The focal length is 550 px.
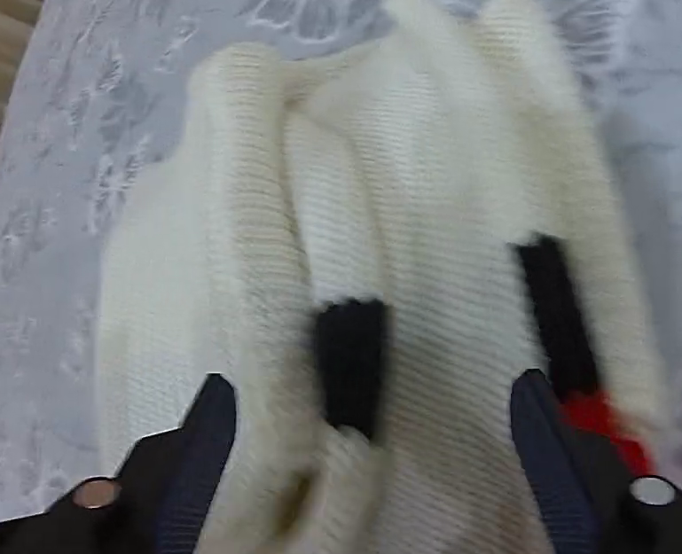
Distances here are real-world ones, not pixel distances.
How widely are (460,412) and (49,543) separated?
0.118 meters

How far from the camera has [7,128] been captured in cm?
96.1

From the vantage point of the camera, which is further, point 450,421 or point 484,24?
point 484,24

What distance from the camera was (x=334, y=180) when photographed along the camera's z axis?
186 millimetres

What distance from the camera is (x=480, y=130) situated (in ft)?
0.558

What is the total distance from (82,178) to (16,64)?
1.557m

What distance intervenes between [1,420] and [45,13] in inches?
38.00

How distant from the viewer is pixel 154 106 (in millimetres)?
455

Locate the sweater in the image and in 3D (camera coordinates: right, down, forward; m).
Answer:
[396,203], at (0.019, -0.024, 0.182)

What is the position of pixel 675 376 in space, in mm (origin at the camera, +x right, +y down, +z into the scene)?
(108, 34, 154)

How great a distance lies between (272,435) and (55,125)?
0.699m

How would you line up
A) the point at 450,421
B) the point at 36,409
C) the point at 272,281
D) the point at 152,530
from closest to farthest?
the point at 152,530 < the point at 450,421 < the point at 272,281 < the point at 36,409

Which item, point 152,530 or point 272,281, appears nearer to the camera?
point 152,530

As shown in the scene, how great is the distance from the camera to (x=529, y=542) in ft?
0.451

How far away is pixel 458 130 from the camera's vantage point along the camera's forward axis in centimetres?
17.5

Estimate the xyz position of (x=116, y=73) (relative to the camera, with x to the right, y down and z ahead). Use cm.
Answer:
(-25.8, -22.8, 55.9)

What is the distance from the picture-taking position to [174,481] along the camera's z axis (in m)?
0.084

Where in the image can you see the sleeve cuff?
(299,522)

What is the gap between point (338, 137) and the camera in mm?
194
